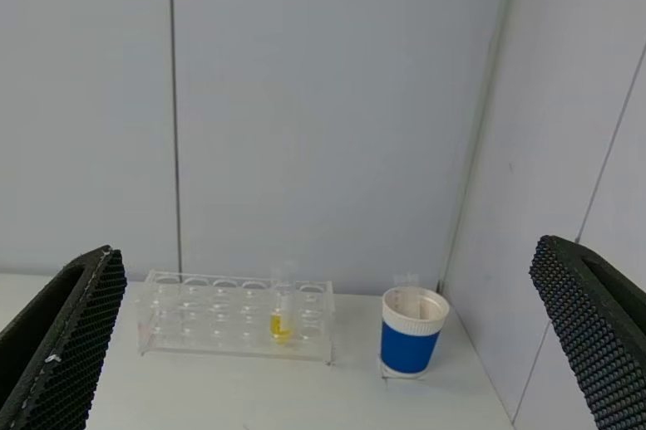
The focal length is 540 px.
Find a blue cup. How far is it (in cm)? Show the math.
Location: (413, 305)
Edges: (412, 377), (416, 287)
Span in the image = √((416 − 412)² + (377 − 287)²) = 90 px
Actual span ≈ 10.8 cm
Distance = focal length × actual span ÷ span in the image = 540 × 10.8 ÷ 90 = 64.8 cm
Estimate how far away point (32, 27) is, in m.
0.66
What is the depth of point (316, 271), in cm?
82.5
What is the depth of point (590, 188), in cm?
46.8
